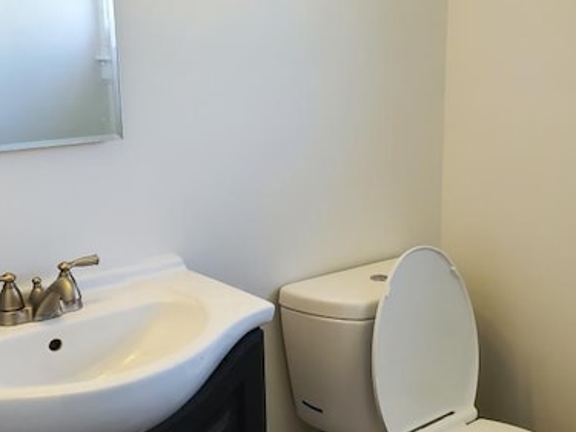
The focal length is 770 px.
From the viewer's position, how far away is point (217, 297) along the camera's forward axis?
56.8 inches

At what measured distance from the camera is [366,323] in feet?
5.52

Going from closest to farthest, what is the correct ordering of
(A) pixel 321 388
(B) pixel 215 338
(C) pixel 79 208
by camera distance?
(B) pixel 215 338, (C) pixel 79 208, (A) pixel 321 388

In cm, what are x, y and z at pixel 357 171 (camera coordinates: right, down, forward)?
(17, -11, 194)

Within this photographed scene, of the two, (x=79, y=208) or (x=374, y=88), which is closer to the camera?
(x=79, y=208)

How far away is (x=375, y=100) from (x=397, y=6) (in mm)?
241

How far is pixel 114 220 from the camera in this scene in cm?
154

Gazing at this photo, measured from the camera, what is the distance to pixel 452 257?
219cm

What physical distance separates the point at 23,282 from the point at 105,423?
17.1 inches

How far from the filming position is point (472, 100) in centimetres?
205

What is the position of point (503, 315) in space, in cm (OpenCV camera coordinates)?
(58, 27, 207)

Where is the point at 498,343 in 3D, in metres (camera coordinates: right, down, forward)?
(0.58, 0.35, 2.10)

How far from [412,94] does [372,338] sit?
699mm

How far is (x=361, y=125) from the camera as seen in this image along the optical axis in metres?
1.93

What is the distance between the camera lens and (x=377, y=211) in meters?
2.00

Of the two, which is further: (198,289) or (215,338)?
(198,289)

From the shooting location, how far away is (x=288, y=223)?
1.82 metres

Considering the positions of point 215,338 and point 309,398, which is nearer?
point 215,338

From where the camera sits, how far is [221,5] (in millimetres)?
1626

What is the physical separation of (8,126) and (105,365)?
472 mm

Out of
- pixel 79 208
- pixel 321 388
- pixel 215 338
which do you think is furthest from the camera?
pixel 321 388

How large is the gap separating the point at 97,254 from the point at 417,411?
815mm

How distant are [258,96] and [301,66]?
140 mm
